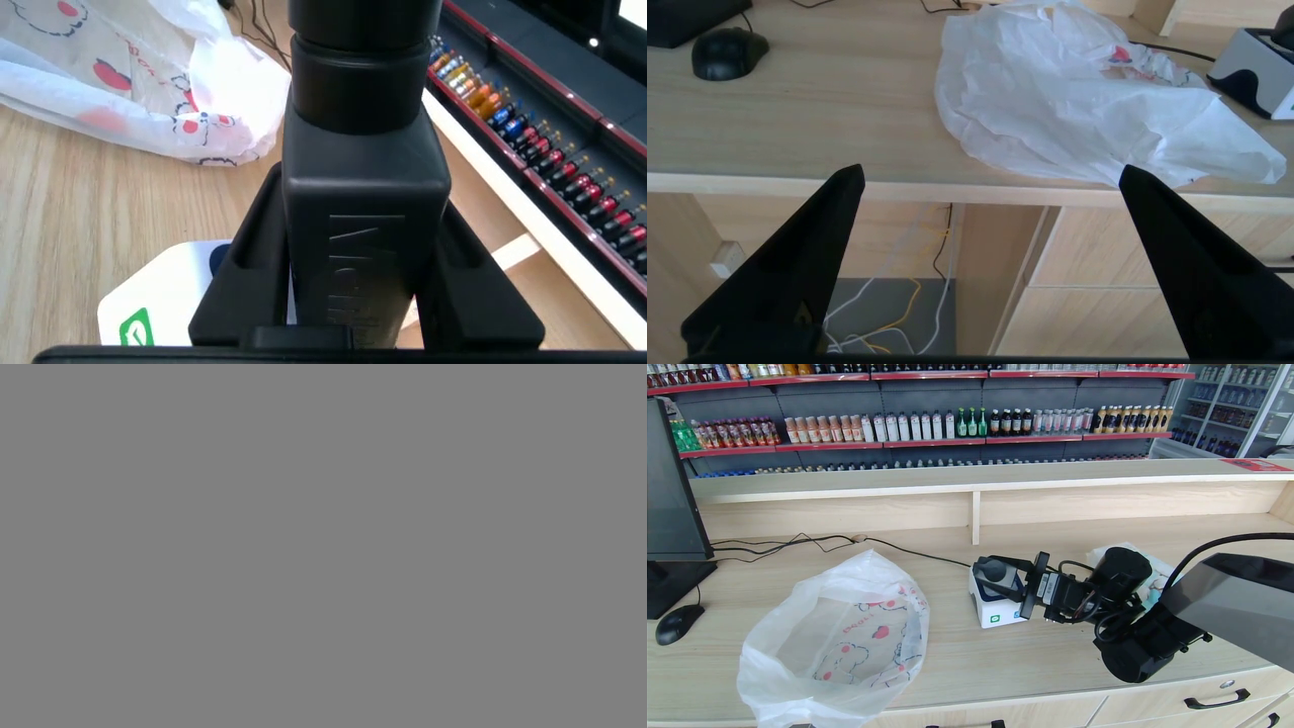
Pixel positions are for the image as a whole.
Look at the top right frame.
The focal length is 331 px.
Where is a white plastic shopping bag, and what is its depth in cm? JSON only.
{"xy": [1072, 91], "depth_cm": 21.4}
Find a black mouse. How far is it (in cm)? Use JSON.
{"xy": [729, 51], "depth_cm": 34.5}
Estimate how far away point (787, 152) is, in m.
0.281
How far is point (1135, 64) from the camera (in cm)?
38.8
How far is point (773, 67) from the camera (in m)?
0.375
